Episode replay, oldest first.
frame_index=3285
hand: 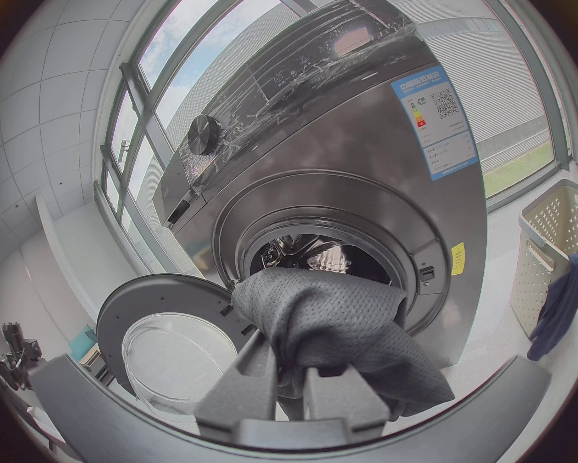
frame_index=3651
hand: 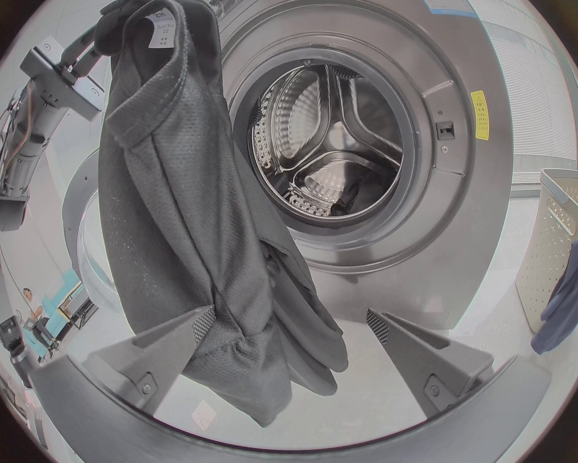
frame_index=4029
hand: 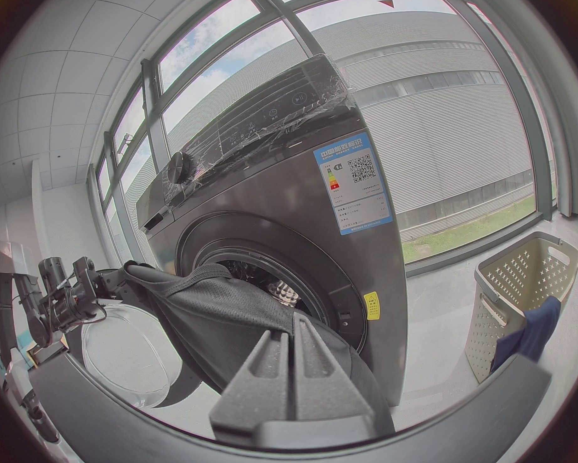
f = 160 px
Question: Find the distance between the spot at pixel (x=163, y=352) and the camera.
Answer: 11.2 inches

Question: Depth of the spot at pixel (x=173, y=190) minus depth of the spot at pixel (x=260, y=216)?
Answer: 1.5 inches

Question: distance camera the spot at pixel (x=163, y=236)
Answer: 13.6 inches

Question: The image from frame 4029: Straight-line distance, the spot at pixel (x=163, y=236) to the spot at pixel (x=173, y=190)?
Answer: 5.7 inches

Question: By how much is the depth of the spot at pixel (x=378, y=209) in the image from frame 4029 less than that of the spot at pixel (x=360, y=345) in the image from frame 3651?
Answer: 7.6 inches

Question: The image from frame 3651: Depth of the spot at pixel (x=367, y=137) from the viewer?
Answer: 15.3 inches

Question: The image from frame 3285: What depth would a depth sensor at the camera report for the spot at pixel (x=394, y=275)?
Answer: 8.4 inches

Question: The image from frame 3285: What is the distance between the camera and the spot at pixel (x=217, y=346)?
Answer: 12.3 inches

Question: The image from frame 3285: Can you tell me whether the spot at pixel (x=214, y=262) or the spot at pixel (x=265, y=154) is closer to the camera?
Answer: The spot at pixel (x=265, y=154)

